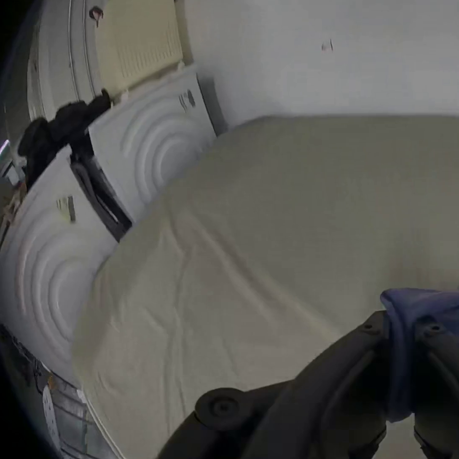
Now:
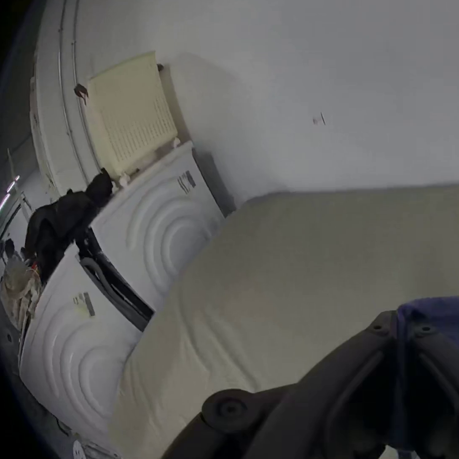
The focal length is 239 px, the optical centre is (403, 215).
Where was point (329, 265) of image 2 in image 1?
[325, 158]
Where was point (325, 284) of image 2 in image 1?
[320, 170]
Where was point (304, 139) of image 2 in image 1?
[310, 62]
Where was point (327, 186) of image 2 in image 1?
[325, 109]
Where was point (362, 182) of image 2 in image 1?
[360, 107]
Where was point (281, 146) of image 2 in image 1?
[286, 69]
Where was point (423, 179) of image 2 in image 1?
[419, 109]
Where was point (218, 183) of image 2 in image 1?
[214, 109]
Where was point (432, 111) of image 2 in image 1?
[435, 45]
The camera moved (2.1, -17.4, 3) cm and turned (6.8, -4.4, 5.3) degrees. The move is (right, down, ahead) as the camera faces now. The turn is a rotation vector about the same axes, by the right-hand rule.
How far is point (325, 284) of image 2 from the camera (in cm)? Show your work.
Match in image 1: (320, 170)
Lens distortion: too large to triangulate
Depth ≈ 49.2 cm
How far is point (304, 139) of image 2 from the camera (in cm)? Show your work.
Match in image 1: (310, 62)
Lens distortion: too large to triangulate
Depth ≈ 79.7 cm
